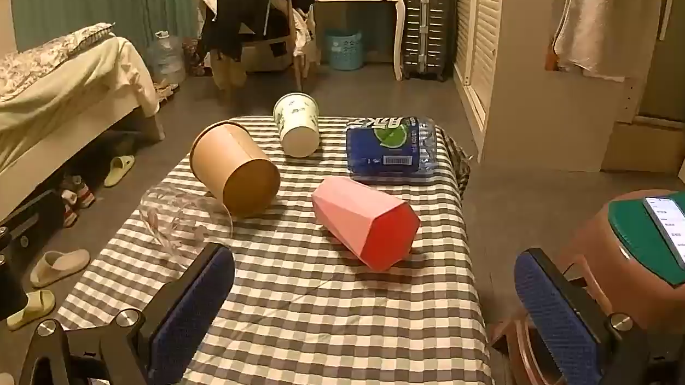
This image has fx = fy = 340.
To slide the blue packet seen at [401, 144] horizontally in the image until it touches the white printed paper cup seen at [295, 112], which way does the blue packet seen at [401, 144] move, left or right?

left

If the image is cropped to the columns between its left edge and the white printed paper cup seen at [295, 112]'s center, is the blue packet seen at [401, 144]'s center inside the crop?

no

